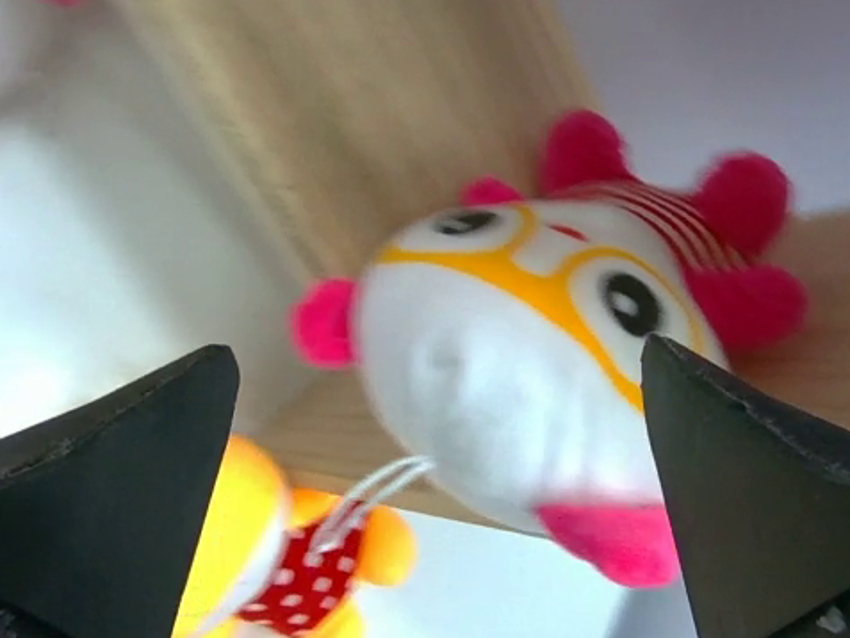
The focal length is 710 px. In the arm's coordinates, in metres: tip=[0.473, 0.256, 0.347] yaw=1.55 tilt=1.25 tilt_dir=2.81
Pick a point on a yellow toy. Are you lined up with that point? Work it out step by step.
Yellow toy: at (286, 553)
Spot straight below the gripper: (55, 416)
Error right in the image ≈ 0.103 m
Error up in the image ≈ -0.071 m
Image right, in the arm's axes = (cos(yaw), sin(yaw)) = (cos(1.55), sin(1.55)) = (0.021, 1.000)
Image up, in the arm's axes = (-sin(yaw), cos(yaw)) = (-1.000, 0.021)
Move = error right × image right + error up × image up = 0.103 × (0.021, 1.000) + (-0.071) × (-1.000, 0.021) = (0.073, 0.102) m
New position = tip + move = (0.473, 0.256) + (0.073, 0.102) = (0.546, 0.358) m
Length of the move = √(0.073² + 0.102²) = 0.125 m
Lined up (within 0.02 m)? 0.125 ≥ 0.02, so no
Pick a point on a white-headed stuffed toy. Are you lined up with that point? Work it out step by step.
White-headed stuffed toy: at (496, 327)
Spot straight below the gripper: (55, 416)
Error right in the image ≈ 0.039 m
Error up in the image ≈ 0.014 m
Image right, in the arm's axes = (cos(yaw), sin(yaw)) = (cos(1.55), sin(1.55)) = (0.021, 1.000)
Image up, in the arm's axes = (-sin(yaw), cos(yaw)) = (-1.000, 0.021)
Move = error right × image right + error up × image up = 0.039 × (0.021, 1.000) + 0.014 × (-1.000, 0.021) = (-0.013, 0.039) m
New position = tip + move = (0.473, 0.256) + (-0.013, 0.039) = (0.460, 0.295) m
Length of the move = √((-0.013)² + 0.039²) = 0.041 m
Lined up (within 0.02 m)? 0.041 ≥ 0.02, so no
